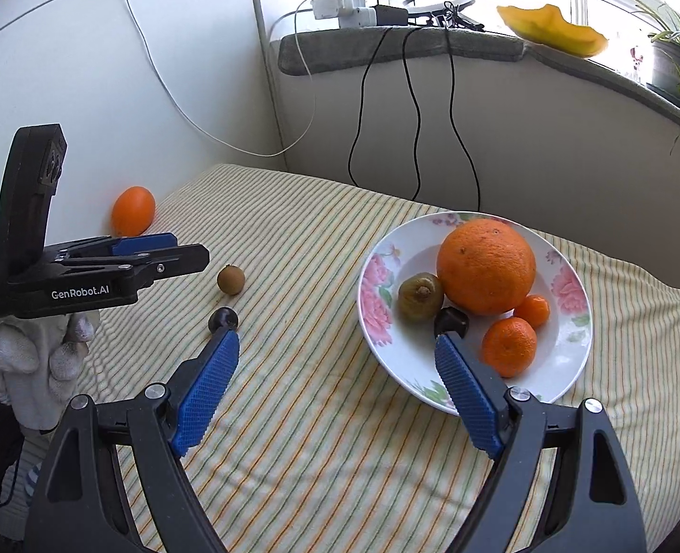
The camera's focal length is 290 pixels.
In this photo, of the greenish kiwi at (420, 297) and pixel (307, 495), the one closer to the camera is pixel (307, 495).
The distance between the lens and the flowered plate at (574, 335) is 148 mm.
From the greenish kiwi at (420, 297) to pixel (551, 339) it is 104 mm.
The camera is separated from pixel (253, 453) by 149 mm.
